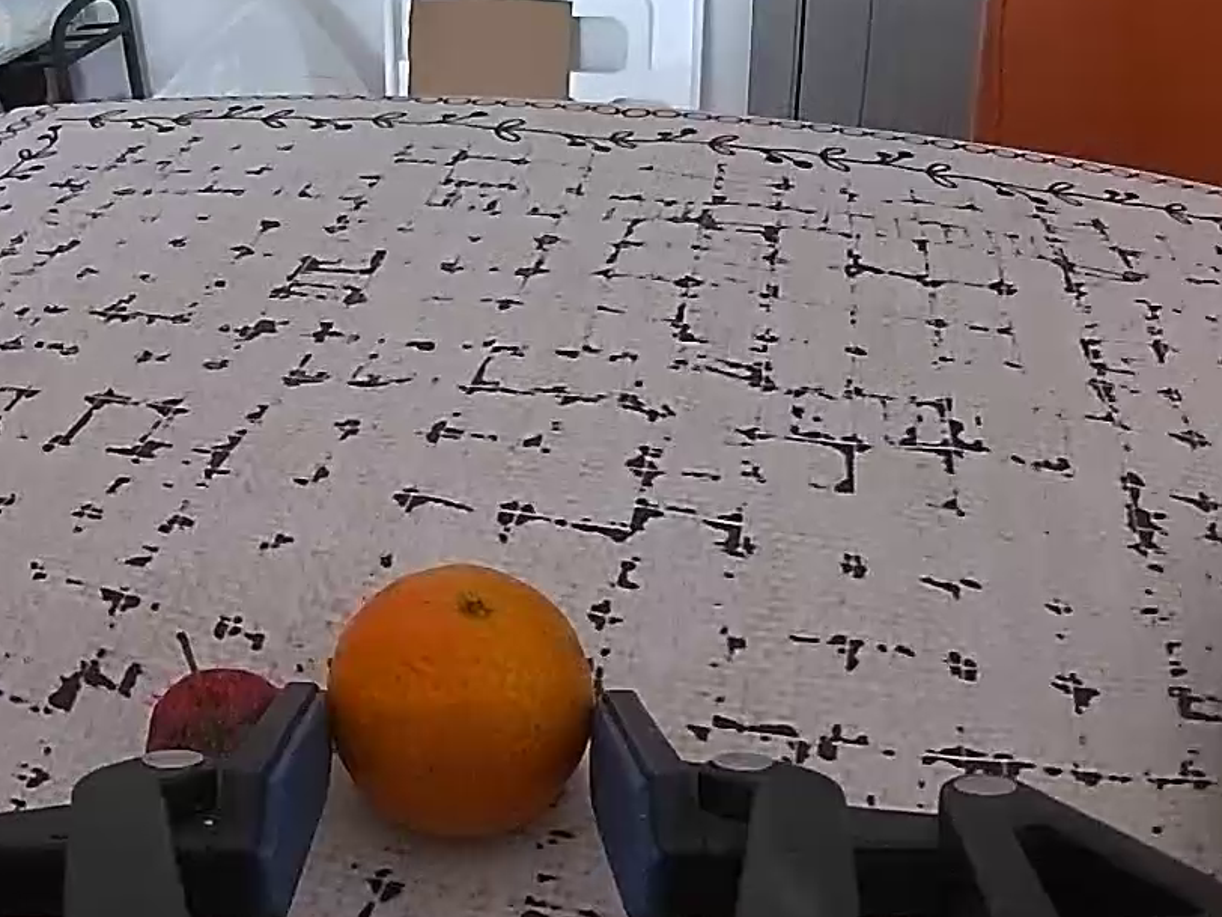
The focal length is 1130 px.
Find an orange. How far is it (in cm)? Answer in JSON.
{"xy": [455, 687], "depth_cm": 13.6}
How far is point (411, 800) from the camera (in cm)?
14.0
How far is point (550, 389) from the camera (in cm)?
25.9
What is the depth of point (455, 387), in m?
0.263
